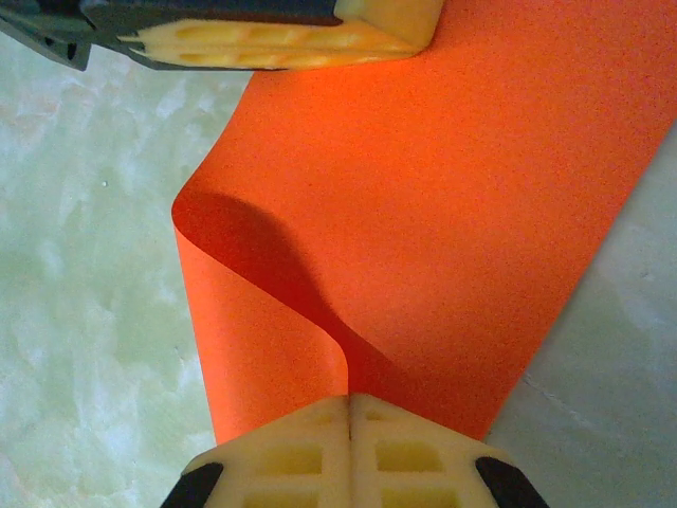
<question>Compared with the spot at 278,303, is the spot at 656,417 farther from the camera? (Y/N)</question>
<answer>N.</answer>
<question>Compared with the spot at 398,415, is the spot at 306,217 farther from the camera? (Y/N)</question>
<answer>Y.</answer>
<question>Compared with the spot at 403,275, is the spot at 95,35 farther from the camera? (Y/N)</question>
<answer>N.</answer>
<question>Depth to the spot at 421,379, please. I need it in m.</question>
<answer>0.091 meters.</answer>
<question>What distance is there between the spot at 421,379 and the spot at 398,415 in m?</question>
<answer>0.014 meters.</answer>
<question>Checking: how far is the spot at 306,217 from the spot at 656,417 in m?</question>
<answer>0.084 meters.</answer>
